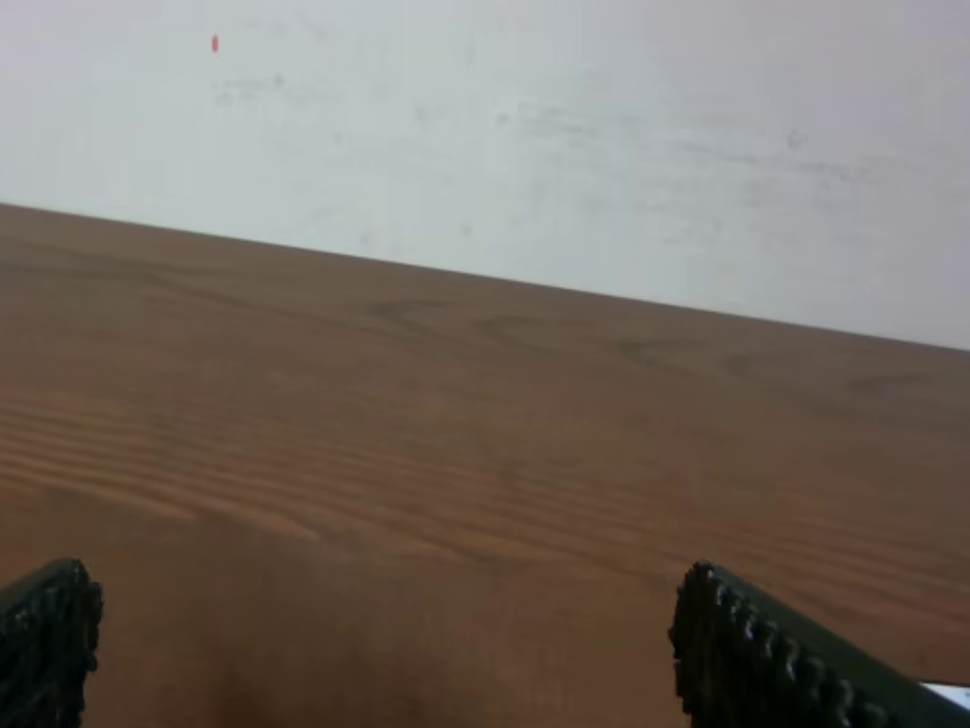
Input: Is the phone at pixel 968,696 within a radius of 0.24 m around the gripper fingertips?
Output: No
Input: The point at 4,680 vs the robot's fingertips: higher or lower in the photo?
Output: Lower
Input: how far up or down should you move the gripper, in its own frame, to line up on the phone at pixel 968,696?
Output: 0.181 m down
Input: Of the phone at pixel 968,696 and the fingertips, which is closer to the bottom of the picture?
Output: The phone at pixel 968,696
